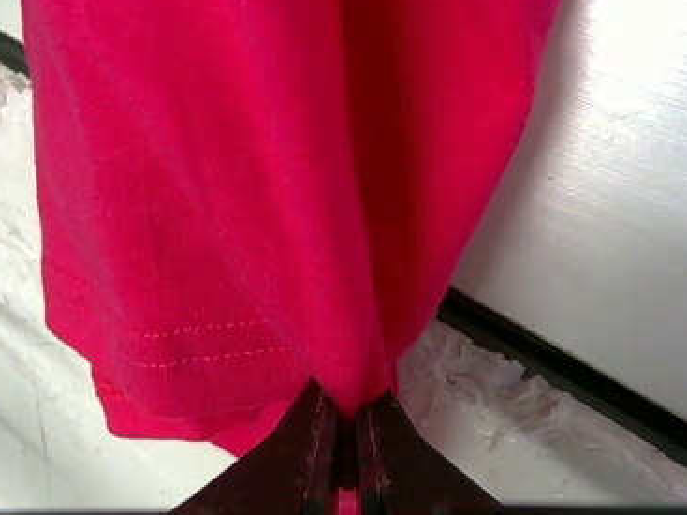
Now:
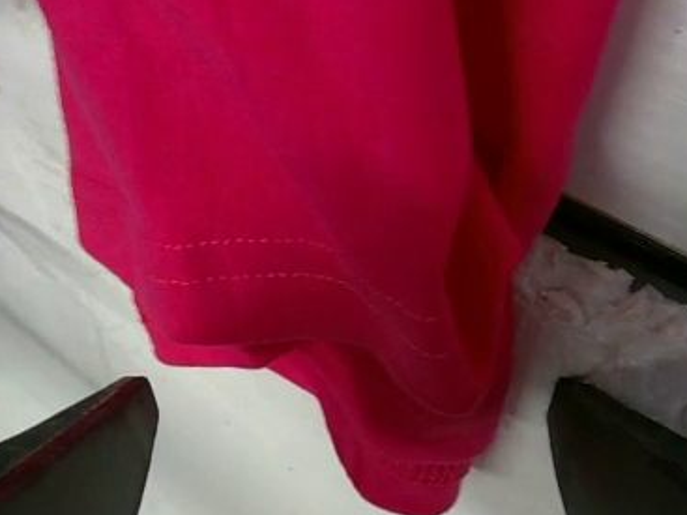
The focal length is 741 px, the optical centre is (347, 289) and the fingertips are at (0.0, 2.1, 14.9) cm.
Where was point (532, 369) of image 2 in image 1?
[442, 443]
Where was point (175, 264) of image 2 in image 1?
[152, 351]
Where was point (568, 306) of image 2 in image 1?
[471, 389]
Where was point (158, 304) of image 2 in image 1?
[137, 384]
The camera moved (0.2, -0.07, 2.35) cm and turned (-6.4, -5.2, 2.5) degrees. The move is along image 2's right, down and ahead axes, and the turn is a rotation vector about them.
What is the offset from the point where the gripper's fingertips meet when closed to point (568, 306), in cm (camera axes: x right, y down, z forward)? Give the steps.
Match in image 1: (471, 389)
Lens distortion: small
Without the rotation = (471, 389) rotated by (6.4, 5.2, -2.5) degrees = (543, 300)
Disparity in x = 543 - 568 = -25 px
Pixels from centre = 543 - 347 = 196 px
Depth = (focal length · move right - pixels from centre · move ahead) / disparity = (741 · 0.2 - 196 · 2.35) / (-25) = (148.2 - 460.6) / (-25) = -312.4 / (-25) = 12.5 cm
Right of the camera = (x - centre x) · depth / focal length = (568 - 347) · 12.5 / 741 = 3.7 cm
Down from the camera = (y - centre y) · depth / focal length = (306 - 289) · 12.5 / 741 = 0.3 cm
Offset = (right, down, depth) - fingertips = (3.7, 0.3, 12.5) - (0.0, 2.1, 14.9) = (3.7, -1.8, -2.4) cm
Would closing now pinch that exact spot? no
